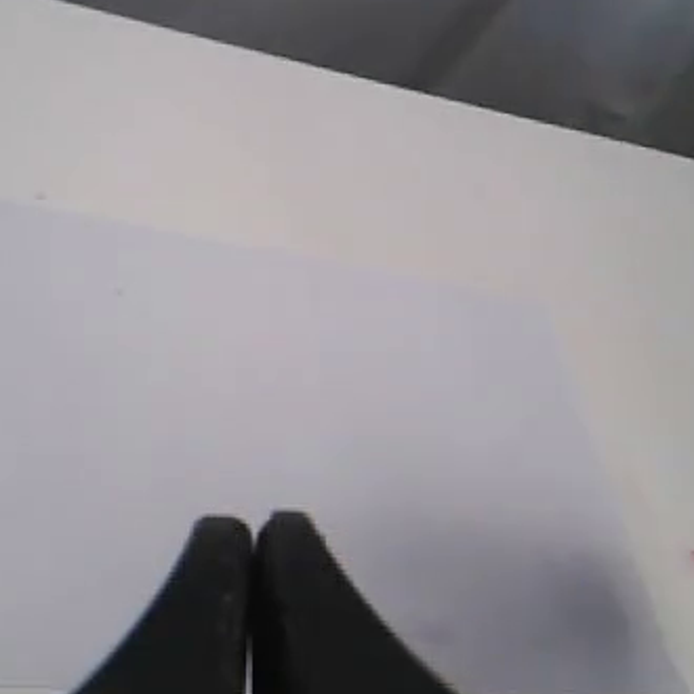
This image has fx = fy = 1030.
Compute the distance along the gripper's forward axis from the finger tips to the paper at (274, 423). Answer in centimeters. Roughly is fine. Approx. 33 cm.
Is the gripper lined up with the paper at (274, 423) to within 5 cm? No.
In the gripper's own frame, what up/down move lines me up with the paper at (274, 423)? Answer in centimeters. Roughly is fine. Down 12 cm.
